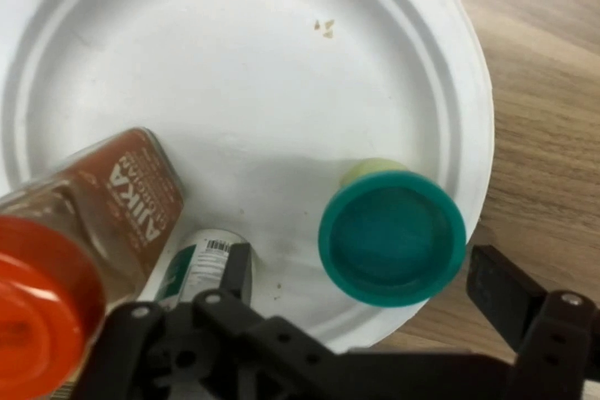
the teal-lidded Play-Doh tub at pixel (393, 239) width, estimated: 2.1 inches
the small white-and-green bottle at pixel (198, 266) z distance from camera: 6.3 inches
